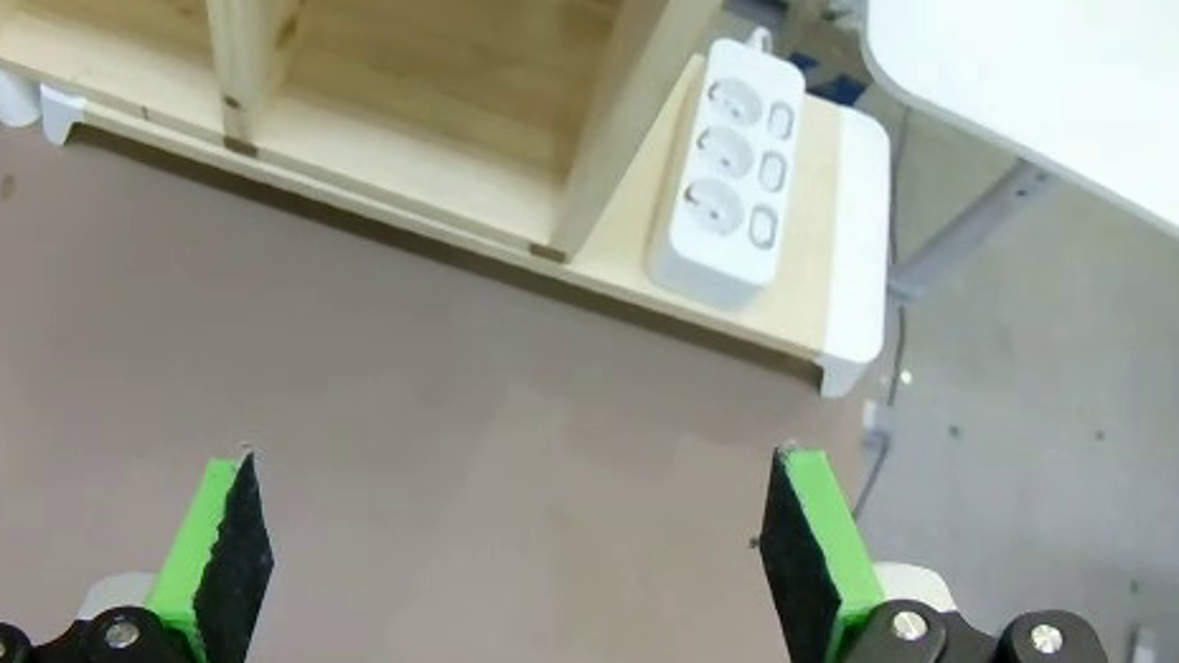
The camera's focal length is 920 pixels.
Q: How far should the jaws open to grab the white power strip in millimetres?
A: approximately 68 mm
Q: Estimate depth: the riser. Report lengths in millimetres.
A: approximately 549 mm
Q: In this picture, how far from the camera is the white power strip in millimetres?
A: approximately 542 mm
